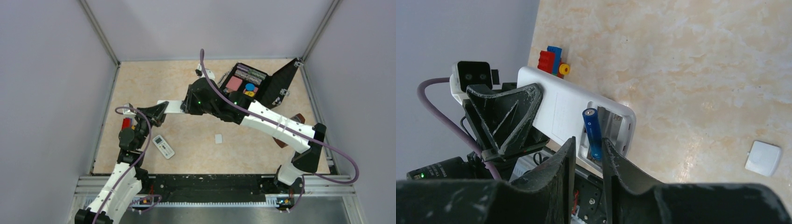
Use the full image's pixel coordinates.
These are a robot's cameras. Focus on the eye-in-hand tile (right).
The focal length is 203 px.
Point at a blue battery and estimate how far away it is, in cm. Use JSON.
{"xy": [593, 133], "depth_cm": 13.8}
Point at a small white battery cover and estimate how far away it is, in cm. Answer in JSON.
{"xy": [764, 158], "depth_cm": 31.2}
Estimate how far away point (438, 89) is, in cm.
49.8
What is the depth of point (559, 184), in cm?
8.0
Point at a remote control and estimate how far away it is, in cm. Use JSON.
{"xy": [559, 105], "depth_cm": 16.6}
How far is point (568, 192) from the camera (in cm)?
10.7
